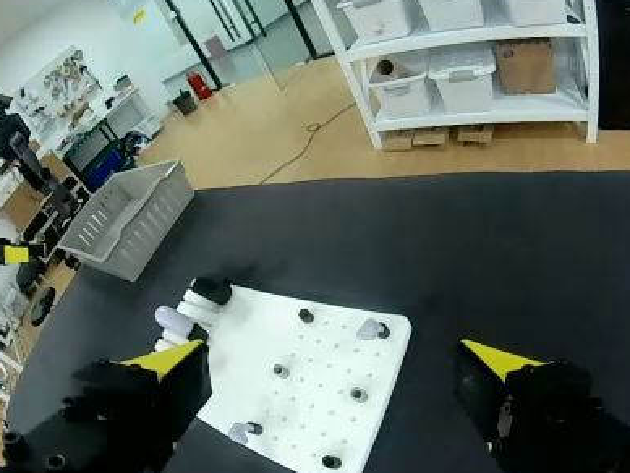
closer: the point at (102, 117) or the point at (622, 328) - The point at (622, 328)
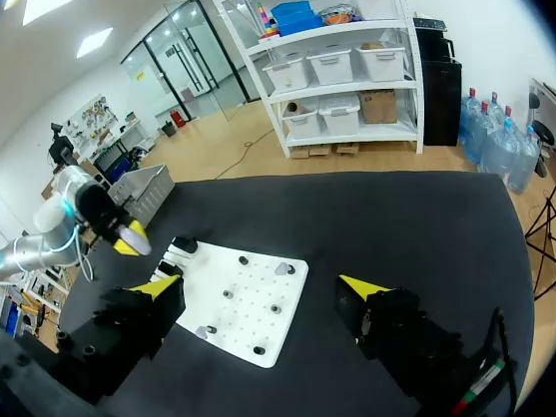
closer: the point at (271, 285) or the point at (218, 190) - The point at (271, 285)
